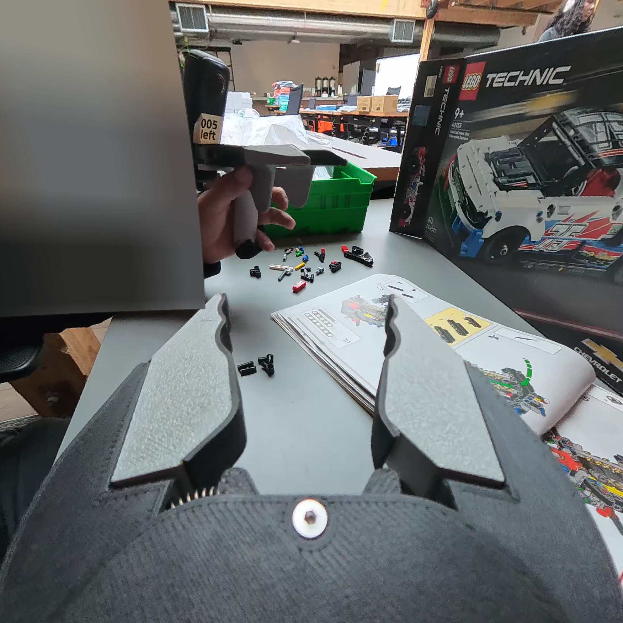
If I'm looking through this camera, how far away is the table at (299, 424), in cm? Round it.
23 cm
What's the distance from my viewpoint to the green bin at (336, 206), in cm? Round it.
54 cm
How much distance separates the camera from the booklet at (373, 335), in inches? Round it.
13 in
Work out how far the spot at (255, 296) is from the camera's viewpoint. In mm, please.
392 mm
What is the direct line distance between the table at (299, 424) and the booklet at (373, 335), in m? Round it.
0.13 m
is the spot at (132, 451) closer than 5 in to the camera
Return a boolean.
True
